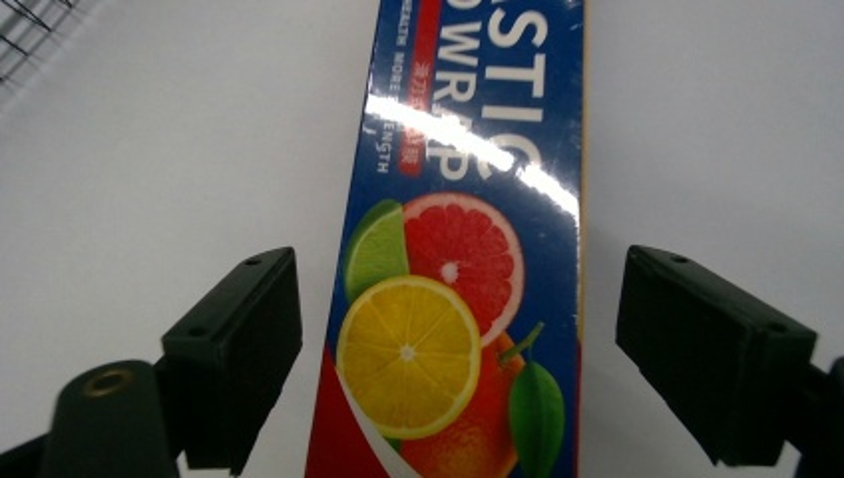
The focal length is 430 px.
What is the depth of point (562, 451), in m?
0.08
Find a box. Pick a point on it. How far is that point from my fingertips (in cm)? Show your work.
Where the fingertips would meet: at (455, 264), depth ~ 11.2 cm
Box: at (448, 375), depth ~ 8.6 cm
Ahead = object depth - fingertip depth = 8.6 - 11.2 = -2.6 cm
Right of the fingertips ~ -0.3 cm
Down from the fingertips ~ 2.1 cm
Straight-line distance = sqrt(ahead**2 + right**2 + down**2) = sqrt((-2.6)**2 + (-0.3)**2 + 2.1**2) = 3.4 cm
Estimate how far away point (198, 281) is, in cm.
14.8
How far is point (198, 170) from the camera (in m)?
0.16
